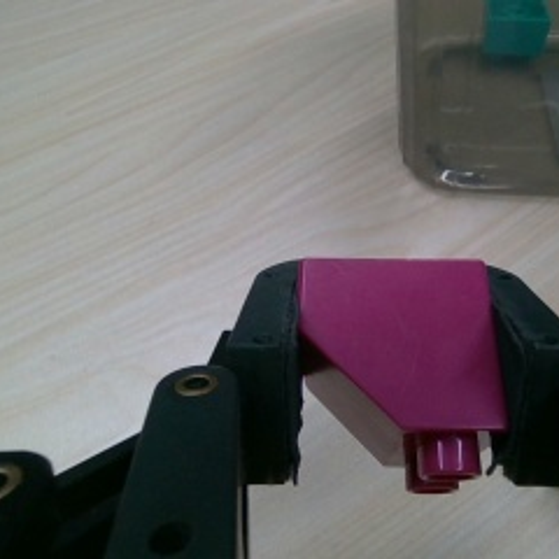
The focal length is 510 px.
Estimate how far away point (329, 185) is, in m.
0.240
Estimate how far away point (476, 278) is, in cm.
9.5
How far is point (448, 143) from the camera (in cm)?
24.7
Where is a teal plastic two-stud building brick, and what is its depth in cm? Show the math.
Location: (513, 29)
Edges: (485, 29), (548, 29)
Size in the image = 548 − 485 = 63 px
True size ≈ 3.2 cm
Depth = focal length × true size ÷ size in the image = 510 × 3.2 ÷ 63 = 25.9 cm
